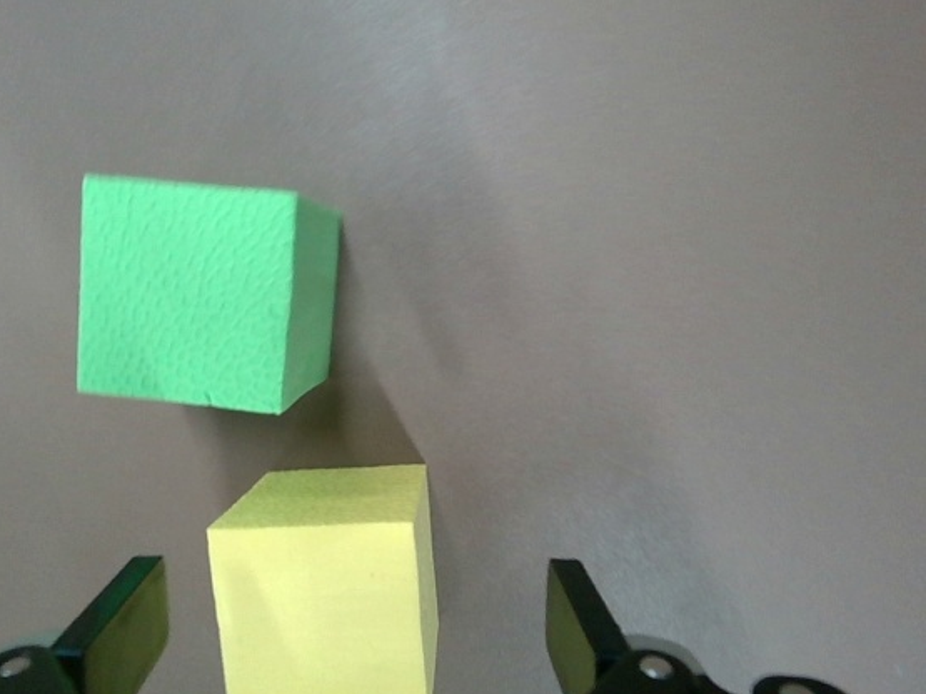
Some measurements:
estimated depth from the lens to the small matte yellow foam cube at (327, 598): 184 mm
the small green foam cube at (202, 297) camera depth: 175 mm
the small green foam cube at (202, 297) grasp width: 81 mm
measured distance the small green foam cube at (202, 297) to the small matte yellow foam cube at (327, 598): 91 mm
